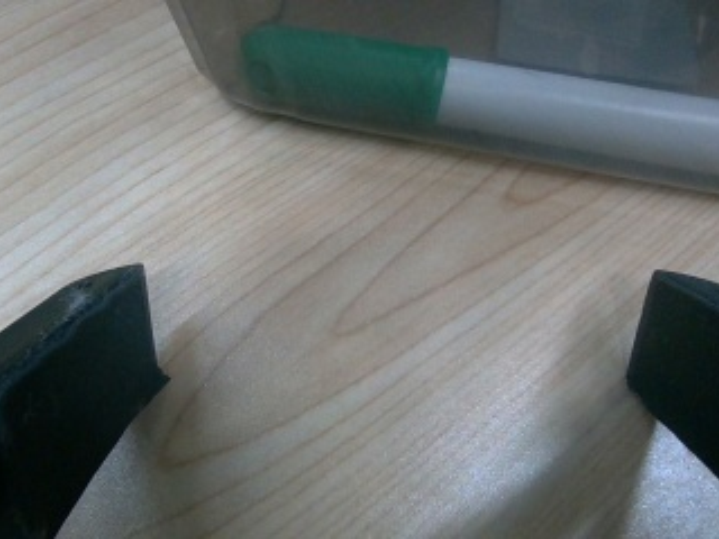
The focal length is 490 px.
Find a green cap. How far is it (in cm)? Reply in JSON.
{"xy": [331, 75], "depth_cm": 10.3}
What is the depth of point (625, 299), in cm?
10.7
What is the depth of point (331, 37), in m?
0.10
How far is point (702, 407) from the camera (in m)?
0.07
